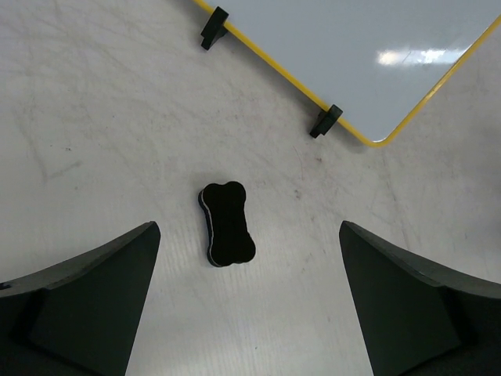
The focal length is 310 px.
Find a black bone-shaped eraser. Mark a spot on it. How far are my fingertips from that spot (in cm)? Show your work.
Where the fingertips would meet: pixel (248, 228), depth ≈ 14.9 cm
Black bone-shaped eraser: pixel (227, 223), depth ≈ 26.3 cm
Ahead = object depth - fingertip depth = 26.3 - 14.9 = 11.4 cm
Right of the fingertips ≈ -2.0 cm
Down from the fingertips ≈ 0.9 cm
Distance = √(ahead² + right² + down²) = √(11.4² + (-2.0)² + 0.9²) = 11.6 cm
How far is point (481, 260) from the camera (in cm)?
38.7
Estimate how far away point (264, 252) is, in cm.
28.9
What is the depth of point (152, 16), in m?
0.306
